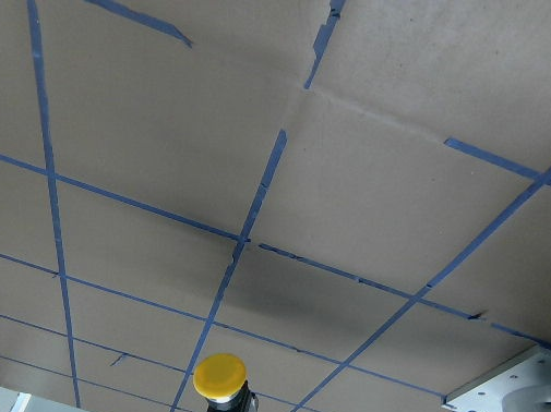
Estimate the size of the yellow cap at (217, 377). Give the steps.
Physical size: about 5.8 cm
Edge pixels: (196, 389), (243, 365)
Size in the image = sqrt((243 - 196)^2 + (389 - 365)^2) = 53 px
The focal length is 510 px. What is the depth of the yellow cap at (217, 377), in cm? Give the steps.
Distance = focal length * physical size / size in the image = 510 * 5.8 / 53 = 55.8 cm
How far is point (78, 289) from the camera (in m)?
0.813
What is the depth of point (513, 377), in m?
0.756
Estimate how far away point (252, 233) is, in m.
0.623
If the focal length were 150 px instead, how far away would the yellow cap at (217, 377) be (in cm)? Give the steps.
Distance = focal length * physical size / size in the image = 150 * 5.8 / 53 = 16.4 cm
